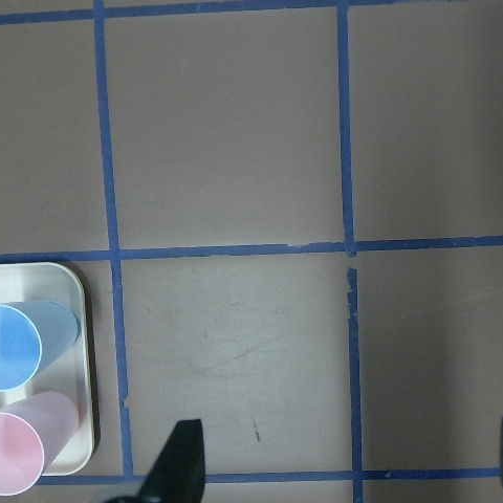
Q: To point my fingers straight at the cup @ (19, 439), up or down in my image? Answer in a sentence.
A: For pointing at the cup @ (19, 439), the required shift in the wrist image is down.
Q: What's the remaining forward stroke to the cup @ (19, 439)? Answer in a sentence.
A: The approach-axis offset between the TCP and the cup @ (19, 439) is 28.4 cm.
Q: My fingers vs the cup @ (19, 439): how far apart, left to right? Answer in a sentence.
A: Seen from the wrist camera, the cup @ (19, 439) is offset from the fingertips by 29.4 cm to the left.
